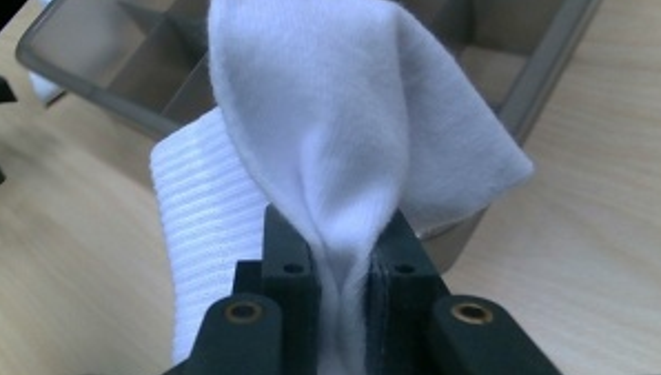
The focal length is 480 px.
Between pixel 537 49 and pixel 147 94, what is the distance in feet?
0.800

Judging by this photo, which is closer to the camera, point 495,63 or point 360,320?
point 360,320

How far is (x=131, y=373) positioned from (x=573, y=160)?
25.5 cm

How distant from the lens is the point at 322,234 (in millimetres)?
87

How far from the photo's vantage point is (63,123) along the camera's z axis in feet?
1.240

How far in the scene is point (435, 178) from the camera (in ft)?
0.338

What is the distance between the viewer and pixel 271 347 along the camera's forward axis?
0.060m

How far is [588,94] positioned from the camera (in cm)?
25.5

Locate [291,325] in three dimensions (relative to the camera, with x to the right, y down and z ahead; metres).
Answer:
(-0.006, 0.022, 0.075)

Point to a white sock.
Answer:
(338,107)

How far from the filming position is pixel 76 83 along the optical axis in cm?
25.8

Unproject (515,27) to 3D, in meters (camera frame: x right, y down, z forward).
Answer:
(0.096, -0.084, 0.266)

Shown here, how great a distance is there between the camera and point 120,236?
0.304m

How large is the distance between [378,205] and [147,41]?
0.279 metres

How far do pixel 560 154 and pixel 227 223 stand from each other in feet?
0.617

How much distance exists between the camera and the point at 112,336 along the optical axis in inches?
10.68

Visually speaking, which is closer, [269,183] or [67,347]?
[269,183]

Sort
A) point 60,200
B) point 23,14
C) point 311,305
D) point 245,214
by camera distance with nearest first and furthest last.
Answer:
point 311,305 → point 245,214 → point 60,200 → point 23,14
